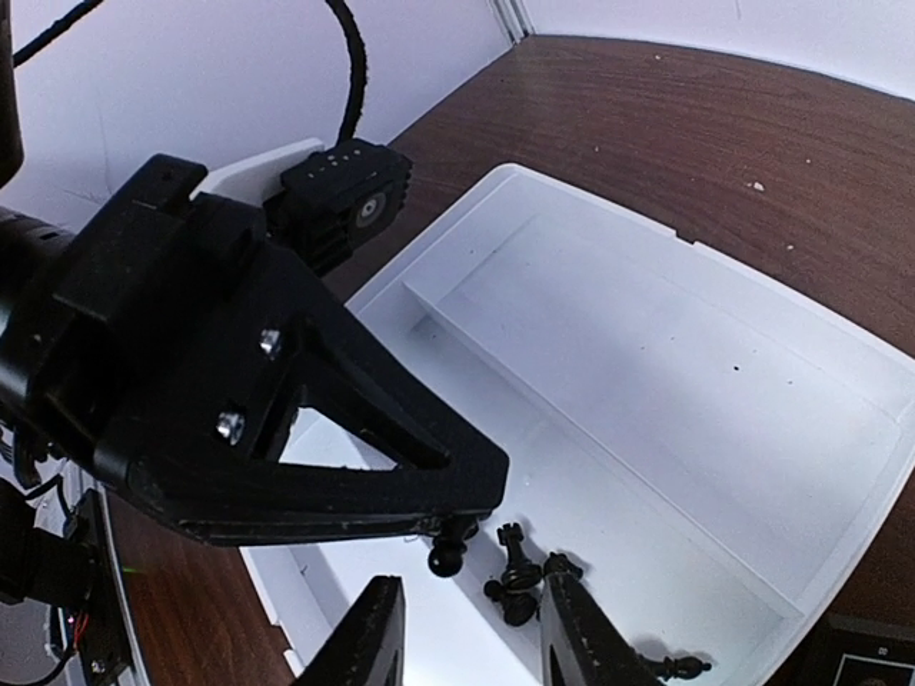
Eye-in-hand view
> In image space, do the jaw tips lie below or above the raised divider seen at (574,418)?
Below.
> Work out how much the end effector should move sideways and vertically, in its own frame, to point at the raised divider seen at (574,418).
Right 51 mm / down 39 mm.
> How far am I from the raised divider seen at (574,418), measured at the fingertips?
146 mm.
